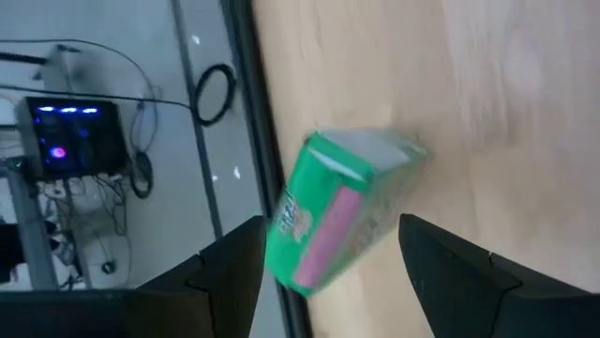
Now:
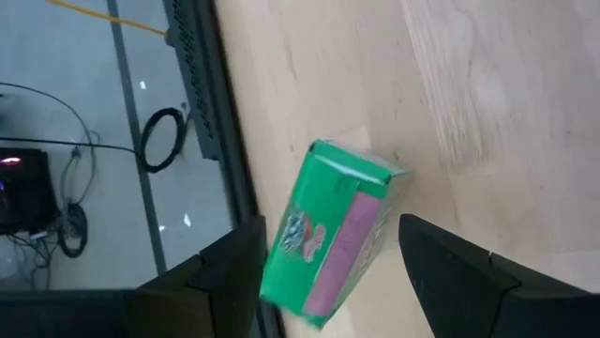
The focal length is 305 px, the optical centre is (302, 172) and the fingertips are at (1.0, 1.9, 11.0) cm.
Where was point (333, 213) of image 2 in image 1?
[318, 204]
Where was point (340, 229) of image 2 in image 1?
[324, 218]
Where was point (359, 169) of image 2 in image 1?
[346, 164]
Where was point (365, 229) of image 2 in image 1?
[349, 219]
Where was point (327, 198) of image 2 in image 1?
[314, 190]
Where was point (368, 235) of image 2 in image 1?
[355, 224]
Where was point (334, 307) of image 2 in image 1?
[323, 281]
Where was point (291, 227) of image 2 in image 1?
[285, 212]
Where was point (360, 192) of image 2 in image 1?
[344, 187]
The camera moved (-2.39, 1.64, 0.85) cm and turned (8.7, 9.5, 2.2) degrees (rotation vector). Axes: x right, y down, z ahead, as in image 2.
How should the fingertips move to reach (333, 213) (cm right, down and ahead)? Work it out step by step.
Match in image 1: (318, 204)
Lens distortion: small
Corrected for the turn = (318, 204) rotated by (-8.7, -9.5, -2.2) degrees = (269, 253)
Parallax in x = 269 - 333 = -64 px
Pixels from centre = 269 - 302 = -33 px
Depth = (focal length × move right - pixels from centre × move ahead) / parallax = (305 × (-2.39) - (-33) × 0.85) / (-64) = (-728.95 - (-28.05)) / (-64) = -700.9 / (-64) = 11.0 cm
Right of the camera = (x - centre x) × depth / focal length = (333 - 302) × 11.0 / 305 = 1.1 cm
Down from the camera = (y - centre y) × depth / focal length = (213 - 172) × 11.0 / 305 = 1.5 cm
From the fingertips = (right, down, depth) - fingertips = (1.1, 1.5, 11.0) - (1.0, 1.9, 11.0) = (0.1, -0.4, 0.0) cm
Between the fingers? yes
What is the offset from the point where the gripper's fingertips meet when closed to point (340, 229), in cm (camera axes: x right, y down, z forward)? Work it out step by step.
Match in image 1: (324, 218)
Lens distortion: small
Corrected for the turn = (324, 218) rotated by (-8.7, -9.5, -2.2) degrees = (276, 267)
Parallax in x = 276 - 340 = -64 px
Pixels from centre = 276 - 302 = -26 px
Depth = (focal length × move right - pixels from centre × move ahead) / parallax = (305 × (-2.39) - (-26) × 0.85) / (-64) = (-728.95 - (-22.1)) / (-64) = -706.85 / (-64) = 11.0 cm
Right of the camera = (x - centre x) × depth / focal length = (340 - 302) × 11.0 / 305 = 1.4 cm
Down from the camera = (y - centre y) × depth / focal length = (229 - 172) × 11.0 / 305 = 2.1 cm
From the fingertips = (right, down, depth) - fingertips = (1.4, 2.1, 11.0) - (1.0, 1.9, 11.0) = (0.4, 0.2, 0.0) cm
Between the fingers? yes
